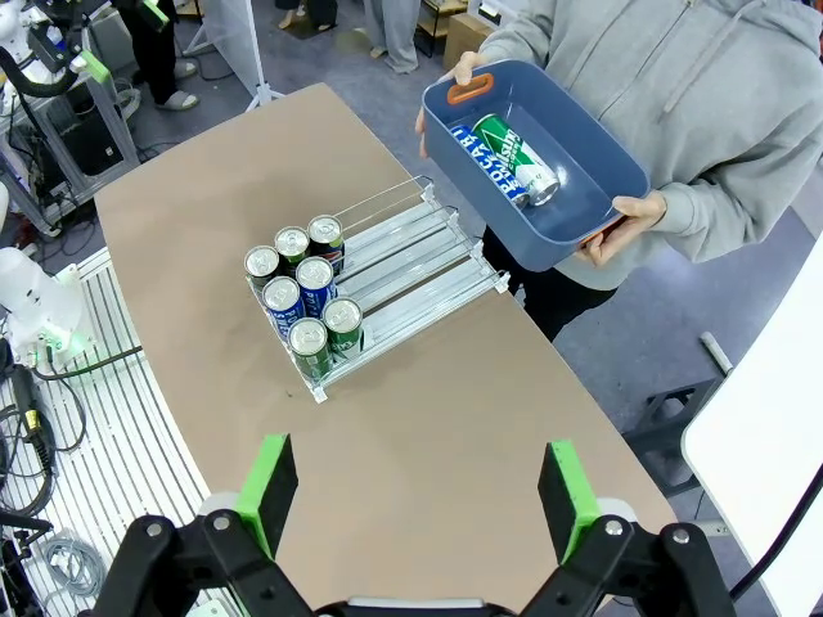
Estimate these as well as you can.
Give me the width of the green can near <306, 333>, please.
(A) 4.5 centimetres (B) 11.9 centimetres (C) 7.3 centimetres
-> (A)
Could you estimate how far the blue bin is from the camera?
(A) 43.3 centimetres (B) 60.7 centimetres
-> (B)
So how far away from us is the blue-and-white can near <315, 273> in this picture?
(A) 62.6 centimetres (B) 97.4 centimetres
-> (A)
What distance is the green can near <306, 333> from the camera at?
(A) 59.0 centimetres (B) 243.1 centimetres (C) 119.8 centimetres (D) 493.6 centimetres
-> (A)
